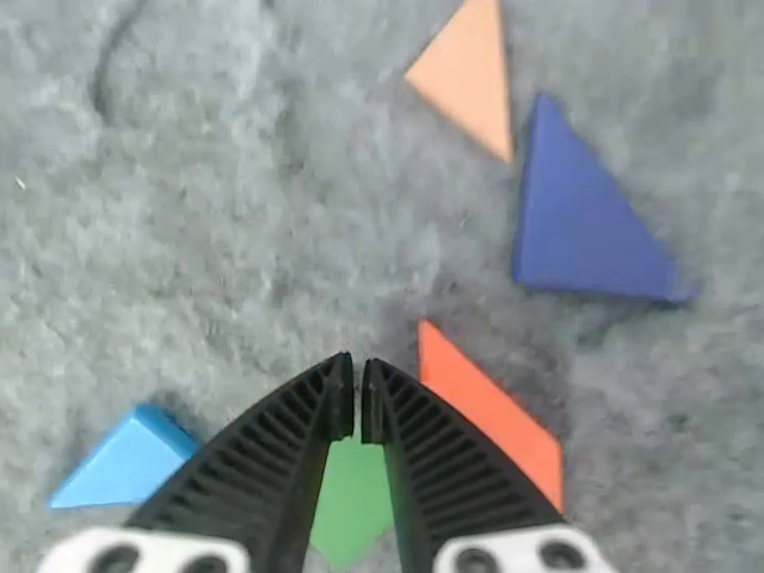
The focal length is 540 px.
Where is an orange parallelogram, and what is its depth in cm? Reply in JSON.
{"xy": [490, 412], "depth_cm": 13.7}
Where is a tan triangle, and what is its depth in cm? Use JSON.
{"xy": [468, 73], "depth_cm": 13.2}
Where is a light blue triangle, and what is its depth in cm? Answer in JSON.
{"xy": [118, 461], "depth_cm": 13.5}
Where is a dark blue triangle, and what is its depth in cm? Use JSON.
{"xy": [579, 220], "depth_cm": 13.5}
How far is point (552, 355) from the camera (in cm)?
14.6
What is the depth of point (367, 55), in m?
0.139
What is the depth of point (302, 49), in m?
0.139
